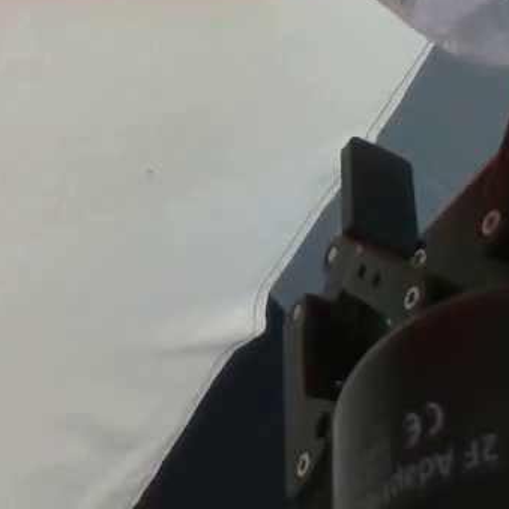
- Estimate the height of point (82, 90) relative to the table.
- approximately 0.000 metres
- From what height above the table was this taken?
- approximately 0.272 metres
